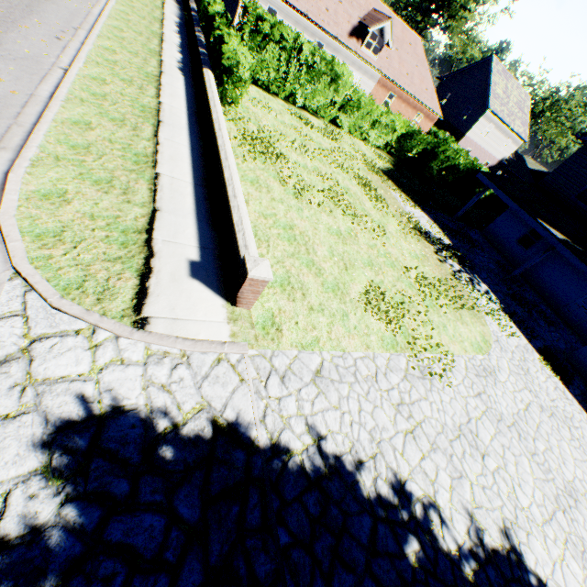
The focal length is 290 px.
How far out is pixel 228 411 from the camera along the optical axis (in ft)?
13.4

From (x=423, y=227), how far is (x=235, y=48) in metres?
10.8

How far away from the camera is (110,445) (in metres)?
3.17

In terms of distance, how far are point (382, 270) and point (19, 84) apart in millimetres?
9977

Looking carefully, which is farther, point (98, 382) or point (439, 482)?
point (439, 482)

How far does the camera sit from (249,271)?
466 cm

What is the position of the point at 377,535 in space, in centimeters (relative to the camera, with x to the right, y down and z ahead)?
(115, 331, 402)

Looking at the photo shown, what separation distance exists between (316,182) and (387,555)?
35.3 feet

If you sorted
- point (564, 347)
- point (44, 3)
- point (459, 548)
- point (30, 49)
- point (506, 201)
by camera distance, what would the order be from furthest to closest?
point (506, 201), point (564, 347), point (44, 3), point (30, 49), point (459, 548)

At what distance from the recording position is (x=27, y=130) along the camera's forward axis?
18.4ft

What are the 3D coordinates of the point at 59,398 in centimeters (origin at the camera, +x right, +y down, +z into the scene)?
(-258, 115, 323)

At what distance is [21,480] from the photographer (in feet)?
8.90

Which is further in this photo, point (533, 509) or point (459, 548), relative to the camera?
point (533, 509)

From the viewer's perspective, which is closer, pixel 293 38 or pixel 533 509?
pixel 533 509

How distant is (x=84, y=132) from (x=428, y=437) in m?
9.38

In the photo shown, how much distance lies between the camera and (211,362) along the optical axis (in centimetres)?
438

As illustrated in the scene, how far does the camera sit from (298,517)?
368cm

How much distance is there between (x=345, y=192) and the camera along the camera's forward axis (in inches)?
477

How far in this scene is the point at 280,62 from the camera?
49.5 ft

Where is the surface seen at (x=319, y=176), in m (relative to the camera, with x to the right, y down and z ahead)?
(1.06, -4.73, 11.87)

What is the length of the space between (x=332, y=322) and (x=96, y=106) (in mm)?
7592

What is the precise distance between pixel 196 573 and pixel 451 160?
28674 mm

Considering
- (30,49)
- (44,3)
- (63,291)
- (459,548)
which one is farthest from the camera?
(44,3)
